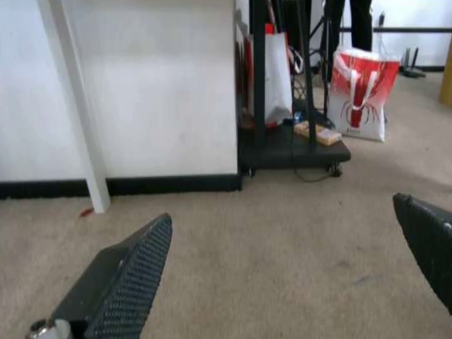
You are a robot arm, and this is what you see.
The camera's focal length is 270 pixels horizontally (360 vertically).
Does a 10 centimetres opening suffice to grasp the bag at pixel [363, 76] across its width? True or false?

False

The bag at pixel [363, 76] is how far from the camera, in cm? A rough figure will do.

122

